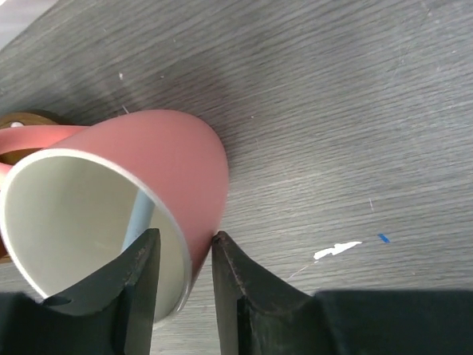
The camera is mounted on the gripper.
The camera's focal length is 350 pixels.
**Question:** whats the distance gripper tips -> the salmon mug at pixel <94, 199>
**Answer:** 5.8 centimetres

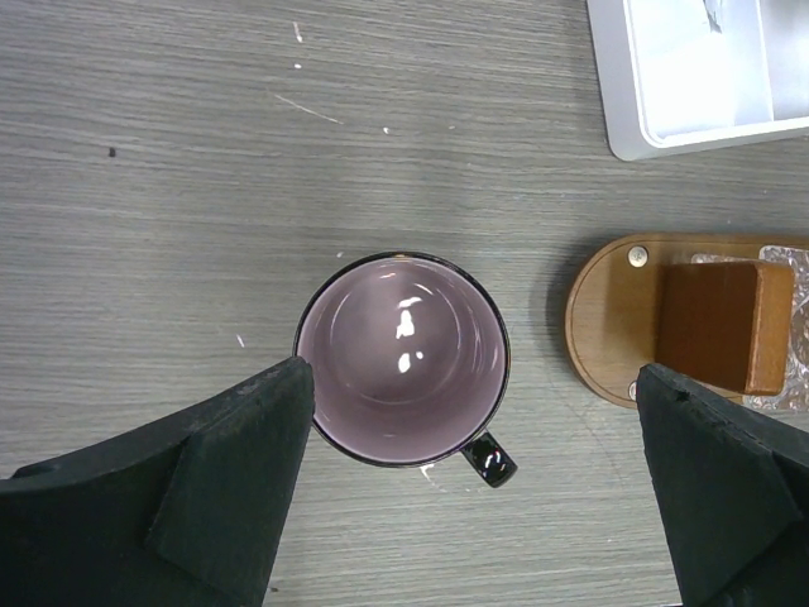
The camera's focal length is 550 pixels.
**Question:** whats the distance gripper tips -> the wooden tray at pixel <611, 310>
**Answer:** 17.2 centimetres

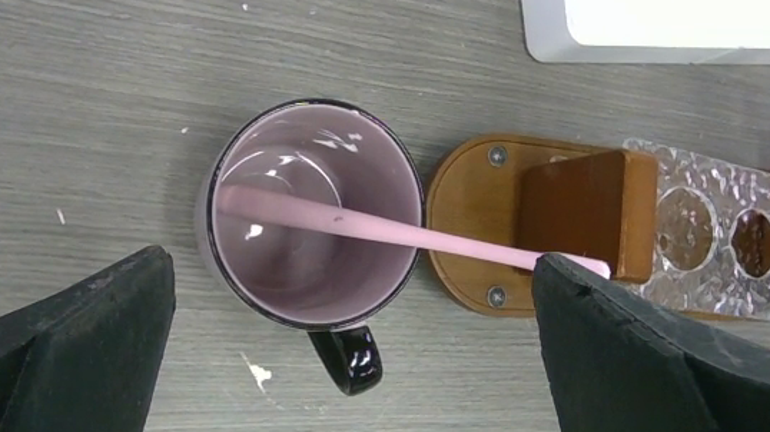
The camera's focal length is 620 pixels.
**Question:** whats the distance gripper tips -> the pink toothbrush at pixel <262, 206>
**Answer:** 13.0 centimetres

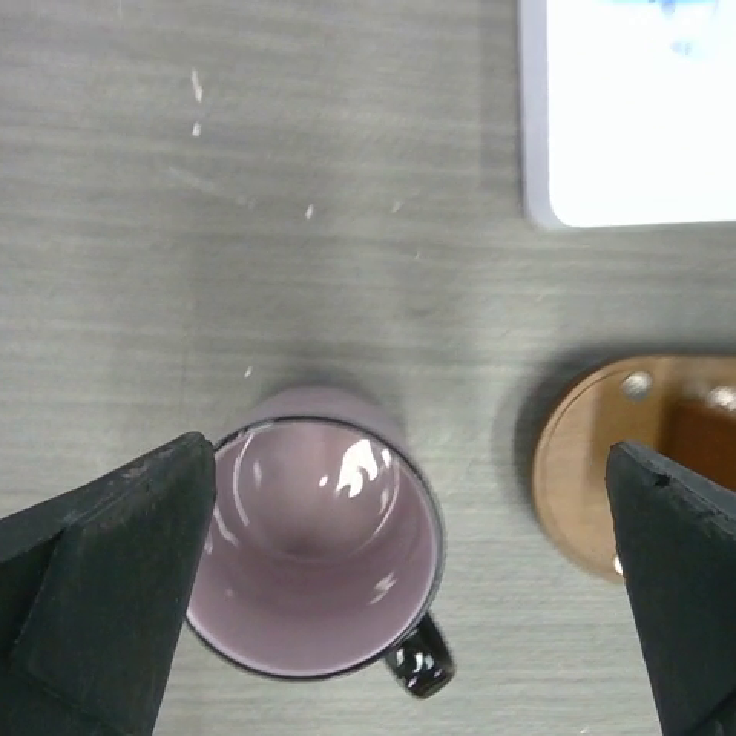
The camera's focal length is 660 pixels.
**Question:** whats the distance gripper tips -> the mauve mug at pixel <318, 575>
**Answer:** 14.4 centimetres

